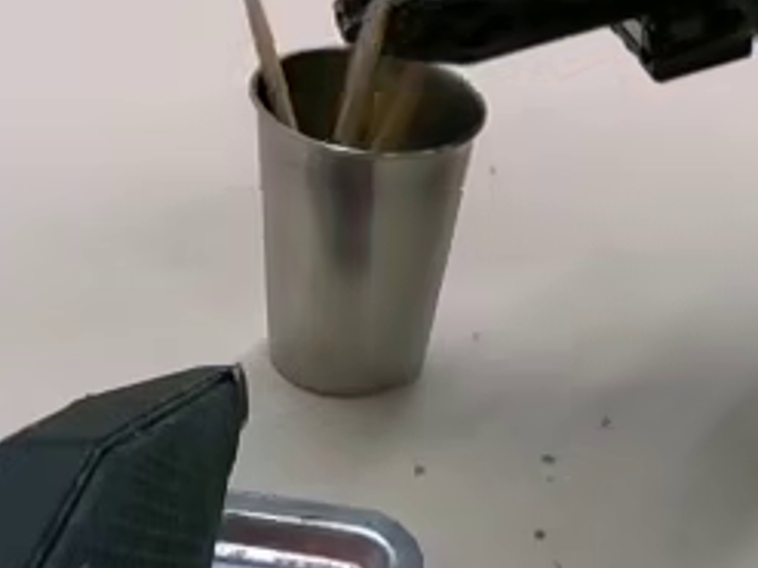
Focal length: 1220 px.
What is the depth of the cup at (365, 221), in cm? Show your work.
True size: about 5.1 cm
Edges: (262, 221), (455, 221)
Size in the image = 455 - 262 = 193 px
Distance = focal length * true size / size in the image = 1220 * 5.1 / 193 = 32.2 cm
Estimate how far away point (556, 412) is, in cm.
35.8
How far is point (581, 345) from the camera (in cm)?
38.8
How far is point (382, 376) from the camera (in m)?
0.346
